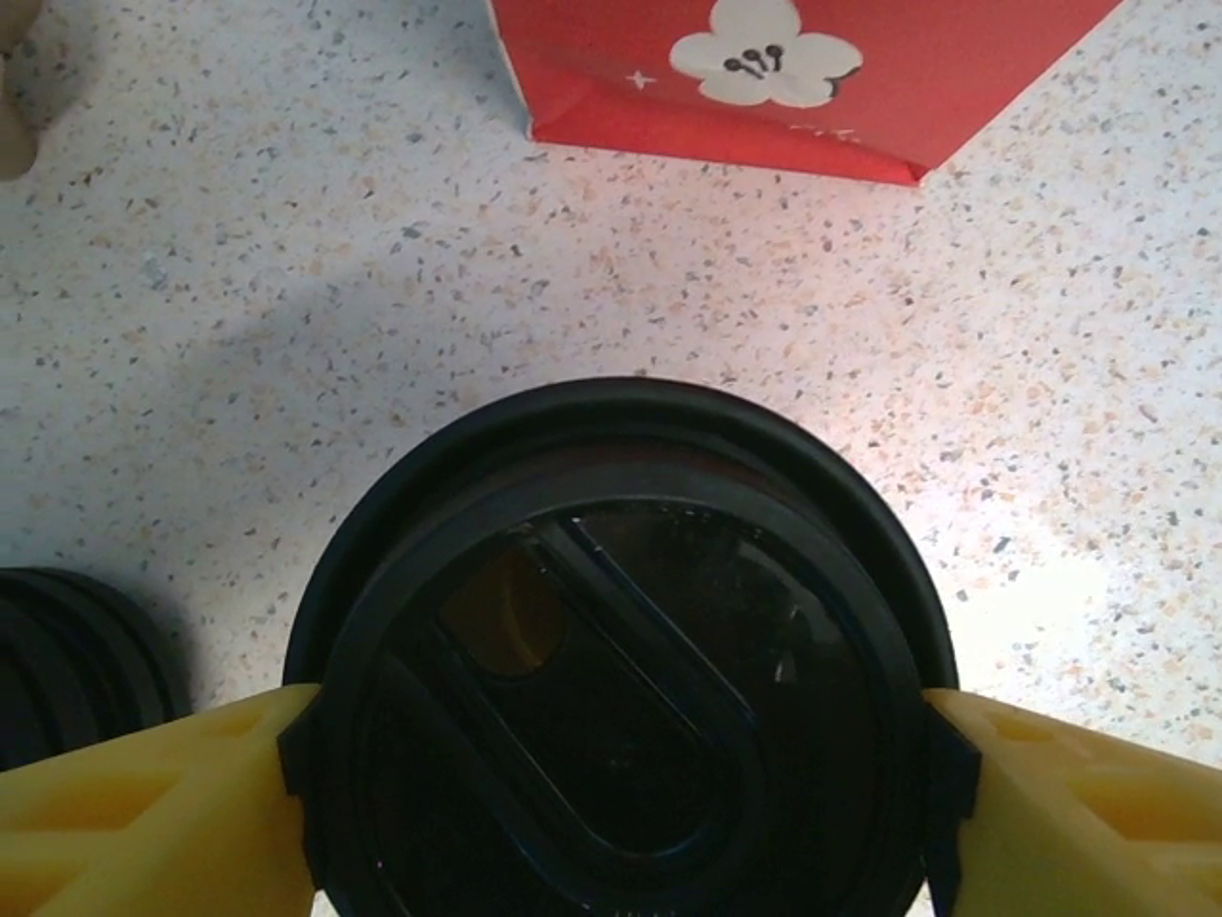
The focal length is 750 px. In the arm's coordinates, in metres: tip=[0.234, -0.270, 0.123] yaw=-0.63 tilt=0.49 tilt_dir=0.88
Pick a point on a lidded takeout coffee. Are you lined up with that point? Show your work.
Lidded takeout coffee: at (631, 631)
Spot straight below the gripper: (621, 730)
Error right in the image: about 0.001 m
Error up in the image: about 0.013 m
Image right, in the arm's axes = (cos(yaw), sin(yaw)) = (cos(-0.63), sin(-0.63)) = (0.808, -0.589)
Image up, in the arm's axes = (-sin(yaw), cos(yaw)) = (0.589, 0.808)
Move = error right * image right + error up * image up = 0.001 * (0.808, -0.589) + 0.013 * (0.589, 0.808) = (0.008, 0.010) m
Target = tip + move = (0.234, -0.270) + (0.008, 0.010) = (0.242, -0.260) m
Distance to move = sqrt(0.008^2 + 0.010^2) = 0.013 m
Lined up (within 0.02 m)? 0.013 < 0.02, so yes
